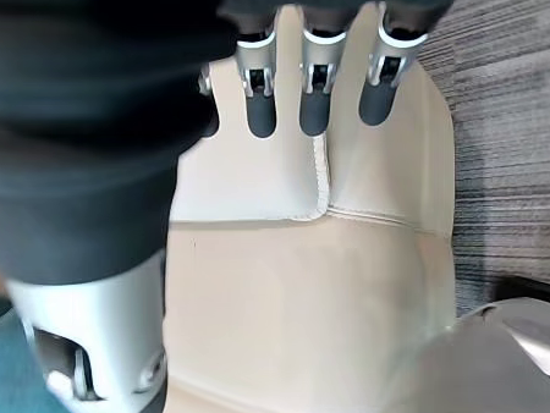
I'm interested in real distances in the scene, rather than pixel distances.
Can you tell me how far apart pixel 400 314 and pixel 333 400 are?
109 millimetres

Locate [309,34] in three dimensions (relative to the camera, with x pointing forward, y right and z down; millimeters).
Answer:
(136, 12, -59)

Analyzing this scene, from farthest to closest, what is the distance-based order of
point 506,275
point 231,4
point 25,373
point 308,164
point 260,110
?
point 506,275 > point 25,373 > point 308,164 > point 260,110 > point 231,4

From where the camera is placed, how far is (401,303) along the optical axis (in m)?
0.39

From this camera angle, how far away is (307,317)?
1.082ft

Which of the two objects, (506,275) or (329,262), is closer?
(329,262)

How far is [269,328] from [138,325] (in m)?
0.27

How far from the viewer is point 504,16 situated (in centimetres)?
60.7

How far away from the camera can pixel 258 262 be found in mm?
345

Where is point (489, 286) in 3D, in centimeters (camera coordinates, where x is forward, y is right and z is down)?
(57.8, 30.1, 11.3)

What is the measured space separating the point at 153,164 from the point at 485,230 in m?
0.62

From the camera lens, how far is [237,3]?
6.4 cm

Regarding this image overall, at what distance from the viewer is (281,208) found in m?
0.33

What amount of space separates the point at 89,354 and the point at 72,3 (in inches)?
2.34

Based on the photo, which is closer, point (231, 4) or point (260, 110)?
point (231, 4)

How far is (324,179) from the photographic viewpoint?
0.34 m

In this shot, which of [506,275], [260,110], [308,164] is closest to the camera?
[260,110]

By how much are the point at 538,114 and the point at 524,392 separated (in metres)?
0.46

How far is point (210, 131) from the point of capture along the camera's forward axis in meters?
0.08

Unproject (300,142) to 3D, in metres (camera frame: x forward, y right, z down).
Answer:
(0.324, 0.020, -0.053)

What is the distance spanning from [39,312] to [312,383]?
29.5 centimetres

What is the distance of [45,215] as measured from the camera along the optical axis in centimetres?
5.5

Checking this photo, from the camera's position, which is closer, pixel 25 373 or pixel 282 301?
pixel 282 301
